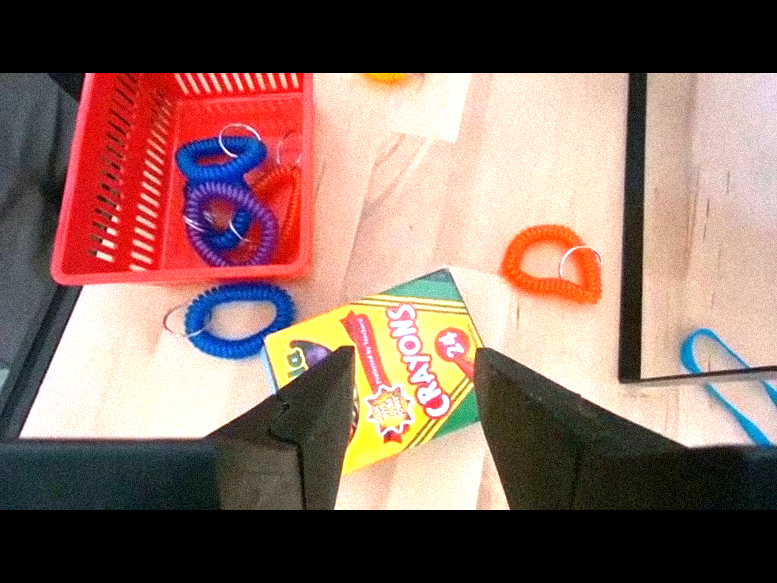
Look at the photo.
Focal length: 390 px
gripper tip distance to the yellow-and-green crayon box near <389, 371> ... 0.08 m.
